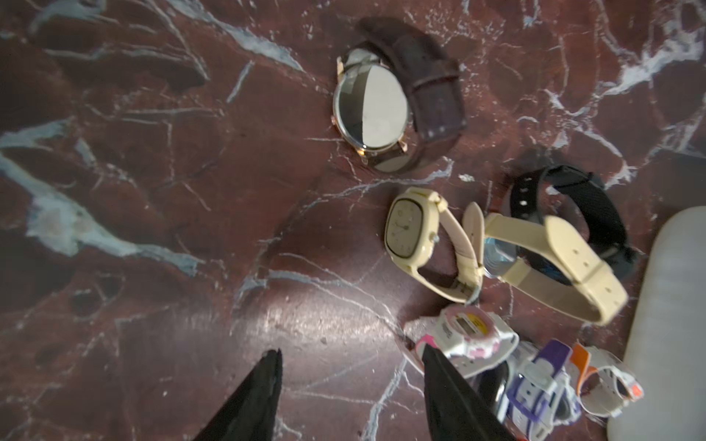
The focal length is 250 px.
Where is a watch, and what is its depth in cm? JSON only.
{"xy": [417, 208], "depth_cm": 12.0}
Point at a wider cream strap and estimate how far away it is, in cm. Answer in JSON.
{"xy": [592, 300], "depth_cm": 11.2}
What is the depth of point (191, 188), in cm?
11.6
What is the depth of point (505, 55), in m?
0.15
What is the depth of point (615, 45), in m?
0.17
